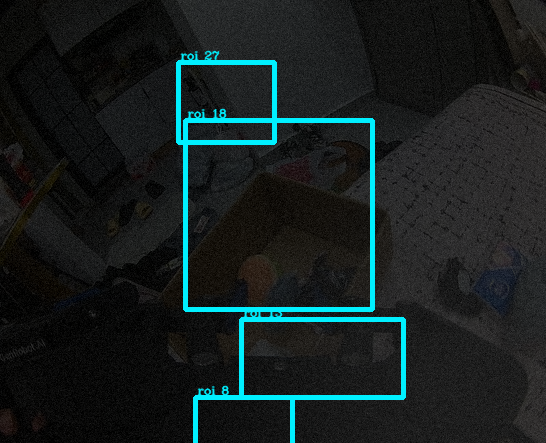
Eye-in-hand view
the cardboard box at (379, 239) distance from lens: 19 cm
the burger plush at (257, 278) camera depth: 28 cm
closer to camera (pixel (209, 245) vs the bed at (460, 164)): pixel (209, 245)
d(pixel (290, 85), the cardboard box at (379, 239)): 122 cm
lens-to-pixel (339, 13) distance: 103 cm
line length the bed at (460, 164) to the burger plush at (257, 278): 34 cm
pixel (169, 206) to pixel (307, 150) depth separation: 22 cm
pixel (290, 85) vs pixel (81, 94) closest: pixel (290, 85)
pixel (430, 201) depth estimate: 30 cm
